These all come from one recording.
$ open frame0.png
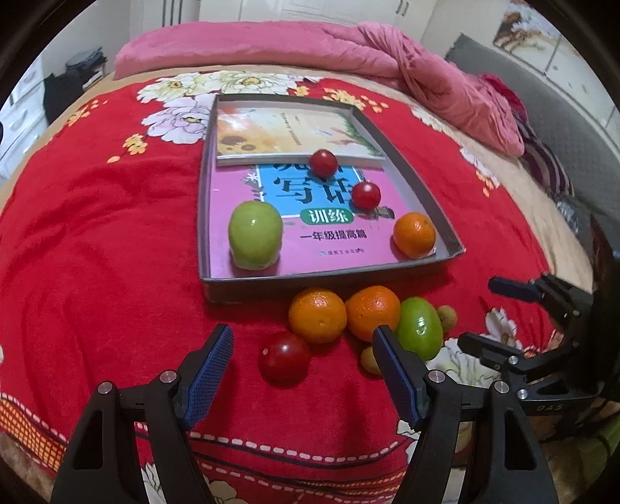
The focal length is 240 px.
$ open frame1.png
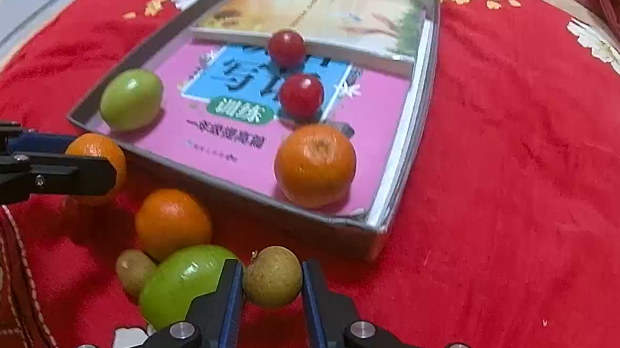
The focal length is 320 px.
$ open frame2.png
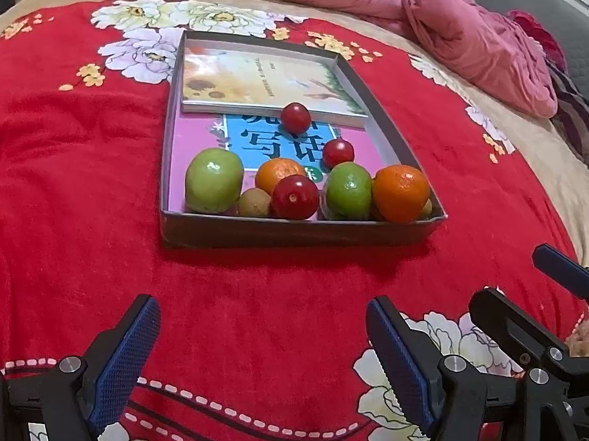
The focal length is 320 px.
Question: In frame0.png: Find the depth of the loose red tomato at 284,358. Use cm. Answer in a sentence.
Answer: The camera is 13.3 centimetres from the loose red tomato at 284,358.

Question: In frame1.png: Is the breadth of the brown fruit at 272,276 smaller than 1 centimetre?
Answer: no

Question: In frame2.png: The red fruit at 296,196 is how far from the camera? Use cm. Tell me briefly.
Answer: About 19.3 centimetres from the camera.

